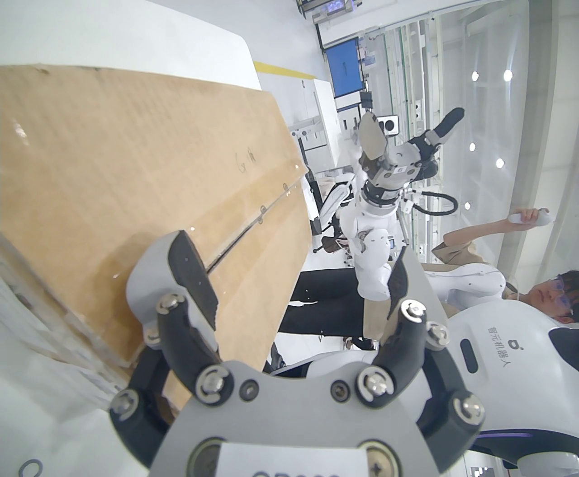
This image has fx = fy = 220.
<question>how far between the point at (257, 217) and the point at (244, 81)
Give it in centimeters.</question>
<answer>About 53.0 centimetres.</answer>
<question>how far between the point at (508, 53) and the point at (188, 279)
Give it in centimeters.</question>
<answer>About 656.8 centimetres.</answer>
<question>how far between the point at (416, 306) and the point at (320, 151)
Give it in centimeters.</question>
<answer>About 317.4 centimetres.</answer>
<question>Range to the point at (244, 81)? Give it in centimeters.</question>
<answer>About 55.0 centimetres.</answer>
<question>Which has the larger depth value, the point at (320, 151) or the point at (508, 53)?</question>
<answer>The point at (508, 53).</answer>
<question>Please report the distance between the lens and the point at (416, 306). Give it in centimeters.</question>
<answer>About 8.1 centimetres.</answer>
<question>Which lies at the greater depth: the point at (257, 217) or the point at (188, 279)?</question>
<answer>The point at (257, 217).</answer>
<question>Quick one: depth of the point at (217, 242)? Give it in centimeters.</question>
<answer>About 15.4 centimetres.</answer>
